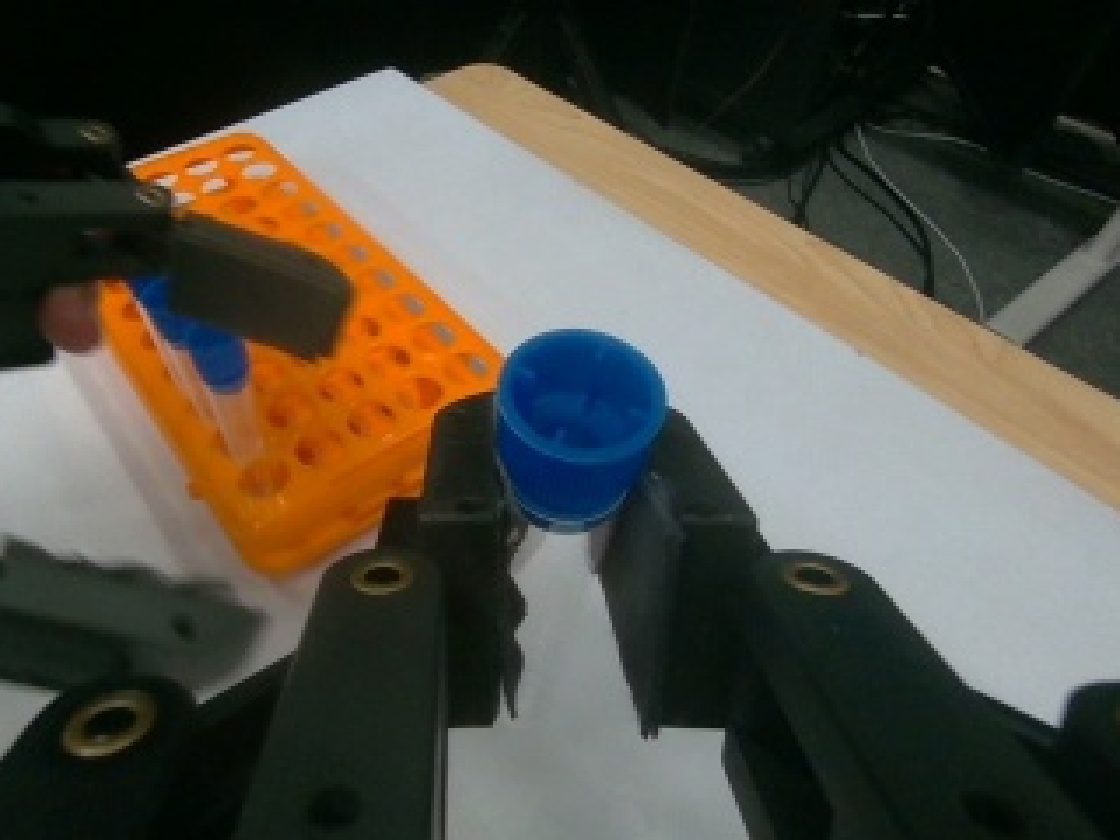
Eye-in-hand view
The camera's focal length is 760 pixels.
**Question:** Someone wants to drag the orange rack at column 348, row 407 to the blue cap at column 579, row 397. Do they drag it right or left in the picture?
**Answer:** right

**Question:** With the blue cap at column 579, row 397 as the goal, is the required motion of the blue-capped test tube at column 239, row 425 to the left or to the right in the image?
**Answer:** right

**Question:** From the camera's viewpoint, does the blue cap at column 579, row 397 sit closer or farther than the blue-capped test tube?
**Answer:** closer

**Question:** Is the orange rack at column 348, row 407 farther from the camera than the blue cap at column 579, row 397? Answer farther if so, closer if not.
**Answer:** farther

